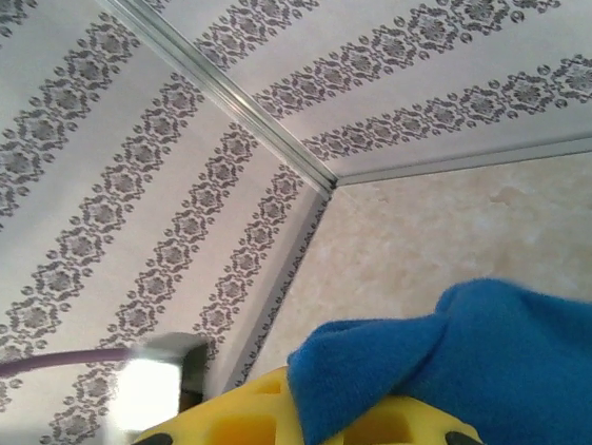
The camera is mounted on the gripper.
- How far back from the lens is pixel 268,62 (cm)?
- 67.9 centimeters
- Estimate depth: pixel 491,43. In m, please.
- 0.480 meters
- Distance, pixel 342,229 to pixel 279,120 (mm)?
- 247 millimeters
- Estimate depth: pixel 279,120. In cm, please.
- 81.3 centimeters
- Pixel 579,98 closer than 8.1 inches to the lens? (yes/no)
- No
